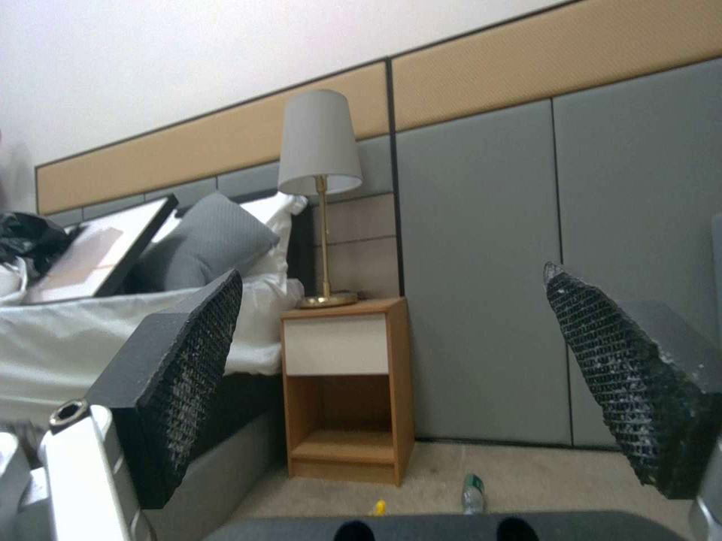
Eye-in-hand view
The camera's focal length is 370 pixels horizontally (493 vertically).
Estimate how far from the lens the spot at (x=345, y=219) is. Reply in plain English.
From the viewpoint of this photo, the spot at (x=345, y=219) is 1.45 metres away.

The spot at (x=573, y=35) or the spot at (x=532, y=413): which one is farther away from the camera? Reply in plain English.
Between the spot at (x=573, y=35) and the spot at (x=532, y=413), the one lying at greater depth is the spot at (x=532, y=413).

Work out how far the spot at (x=645, y=80) is from the spot at (x=298, y=311). Reply in plain English.
The distance separating the spot at (x=645, y=80) and the spot at (x=298, y=311) is roughly 1.19 metres.

how far away is the spot at (x=439, y=171) from the camera in this shot
Reply in plain English.
The depth of the spot at (x=439, y=171) is 1.30 metres.

Give the depth of the spot at (x=645, y=80) relative to the camera. Reply in plain English.
The picture puts the spot at (x=645, y=80) at a depth of 1.06 metres.

Where along the depth axis is the spot at (x=298, y=311), counting from the camera? Reply in plain English.
From the viewpoint of this photo, the spot at (x=298, y=311) is 1.25 metres away.

depth from camera for the spot at (x=562, y=452)
Reply in plain English.
From the lens, the spot at (x=562, y=452) is about 1.18 metres away.

